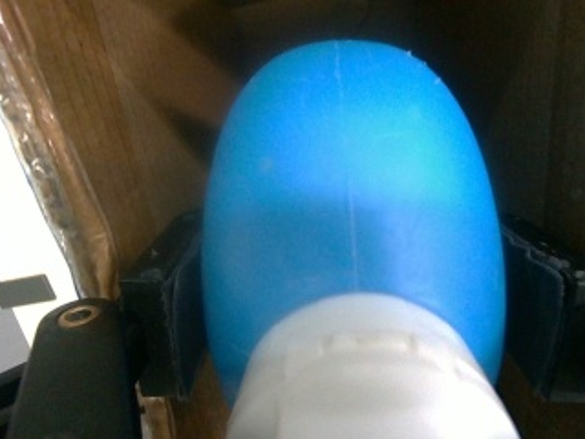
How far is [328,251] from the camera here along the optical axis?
0.068 meters

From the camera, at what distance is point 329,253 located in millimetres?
68

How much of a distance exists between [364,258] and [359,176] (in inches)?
0.56

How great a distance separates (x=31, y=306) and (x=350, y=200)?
0.317 meters

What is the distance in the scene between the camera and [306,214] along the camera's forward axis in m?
0.070

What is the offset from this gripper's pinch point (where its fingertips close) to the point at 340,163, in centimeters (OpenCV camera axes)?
(-0.6, -1.7, -4.4)

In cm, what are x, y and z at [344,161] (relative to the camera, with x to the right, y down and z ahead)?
(0.9, -1.0, 6.9)

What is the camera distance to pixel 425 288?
2.65 inches

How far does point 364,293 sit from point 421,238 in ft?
0.045

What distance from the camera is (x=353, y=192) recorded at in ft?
0.223

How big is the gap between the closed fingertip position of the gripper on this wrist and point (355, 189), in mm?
47

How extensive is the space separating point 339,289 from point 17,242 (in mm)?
294

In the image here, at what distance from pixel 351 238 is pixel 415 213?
0.012 meters

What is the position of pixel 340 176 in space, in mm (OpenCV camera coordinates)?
(8, -7, 69)

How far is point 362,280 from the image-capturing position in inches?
2.63

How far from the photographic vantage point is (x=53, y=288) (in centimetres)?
29.4

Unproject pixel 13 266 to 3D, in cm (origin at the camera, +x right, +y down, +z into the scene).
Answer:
(-19.9, 3.3, 29.1)

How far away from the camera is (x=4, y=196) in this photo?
27.2cm

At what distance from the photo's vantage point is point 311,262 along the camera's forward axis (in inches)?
2.71
